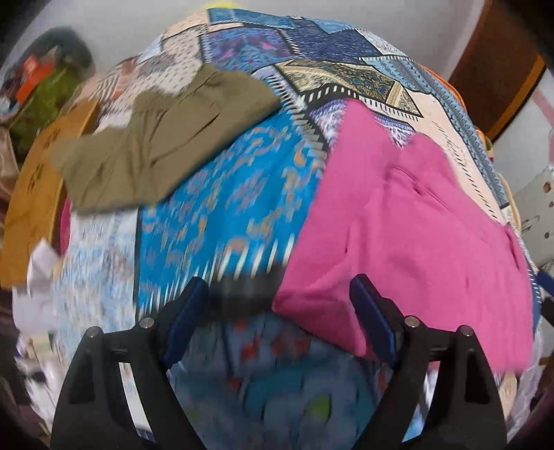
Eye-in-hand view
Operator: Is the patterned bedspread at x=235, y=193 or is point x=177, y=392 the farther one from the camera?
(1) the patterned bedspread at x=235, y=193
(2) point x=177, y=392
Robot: (1)
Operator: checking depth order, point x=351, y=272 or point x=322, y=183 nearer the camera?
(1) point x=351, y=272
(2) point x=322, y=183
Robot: (1)
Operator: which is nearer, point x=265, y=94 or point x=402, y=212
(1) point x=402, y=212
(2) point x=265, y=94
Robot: (1)
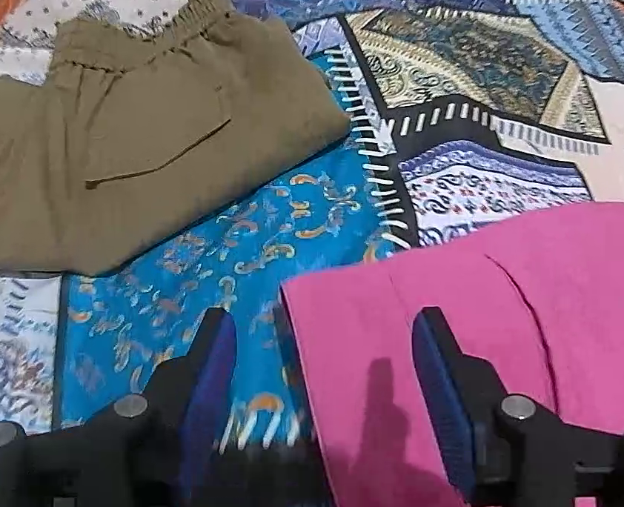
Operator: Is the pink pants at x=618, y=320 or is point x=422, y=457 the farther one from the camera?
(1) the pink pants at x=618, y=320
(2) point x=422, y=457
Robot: (1)
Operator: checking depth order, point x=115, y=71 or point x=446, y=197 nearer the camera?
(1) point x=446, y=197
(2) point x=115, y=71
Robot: (1)
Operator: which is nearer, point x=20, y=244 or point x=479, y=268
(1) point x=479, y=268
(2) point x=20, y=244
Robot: (1)
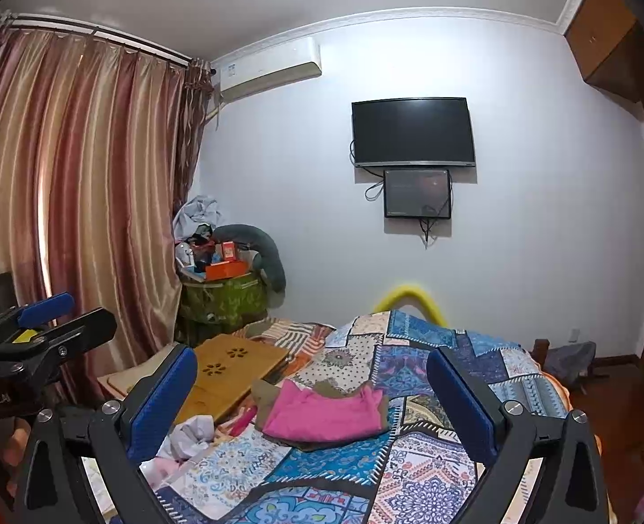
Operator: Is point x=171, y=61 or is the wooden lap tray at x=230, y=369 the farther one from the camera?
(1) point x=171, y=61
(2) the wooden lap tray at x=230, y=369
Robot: (1)
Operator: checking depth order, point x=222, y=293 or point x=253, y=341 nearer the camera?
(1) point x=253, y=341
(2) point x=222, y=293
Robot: (1)
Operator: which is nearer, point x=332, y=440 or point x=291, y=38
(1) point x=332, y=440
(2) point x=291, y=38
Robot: (1)
